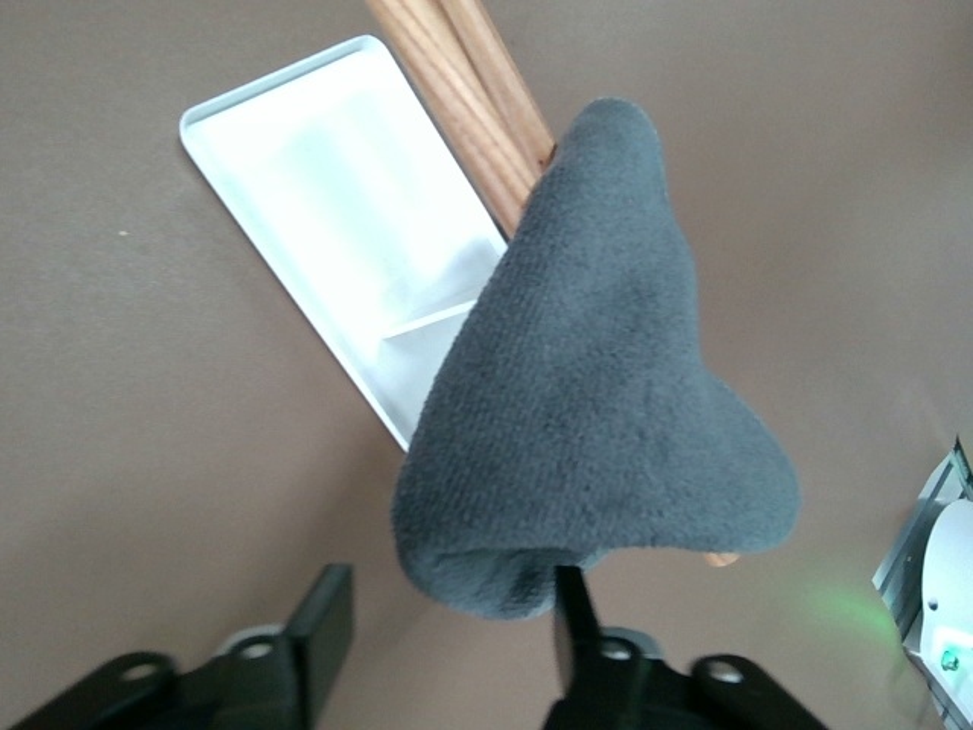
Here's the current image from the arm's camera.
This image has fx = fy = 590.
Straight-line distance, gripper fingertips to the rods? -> 16.3 cm
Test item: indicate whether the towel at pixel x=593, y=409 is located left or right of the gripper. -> Right
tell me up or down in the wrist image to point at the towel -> Up
